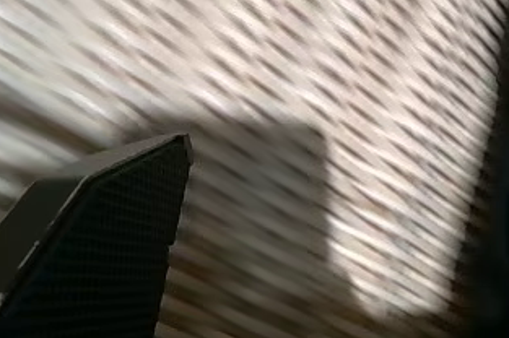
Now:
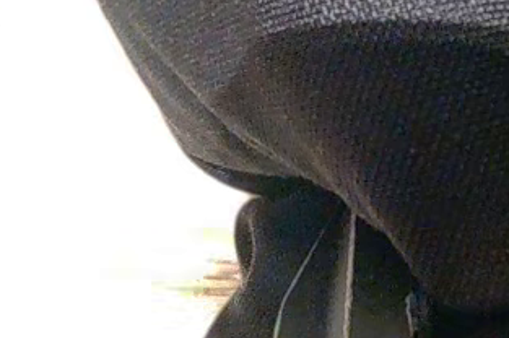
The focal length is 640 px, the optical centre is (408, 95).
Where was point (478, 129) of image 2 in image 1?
moved
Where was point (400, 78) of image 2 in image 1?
moved
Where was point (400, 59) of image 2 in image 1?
moved
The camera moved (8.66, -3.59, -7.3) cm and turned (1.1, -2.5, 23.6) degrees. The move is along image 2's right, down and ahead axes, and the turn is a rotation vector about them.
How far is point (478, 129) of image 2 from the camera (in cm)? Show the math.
In image 1: it moved, so can't triangulate
Estimated depth ≈ 6.5 cm
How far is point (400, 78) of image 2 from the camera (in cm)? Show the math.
In image 1: it moved, so can't triangulate
Estimated depth ≈ 6.3 cm
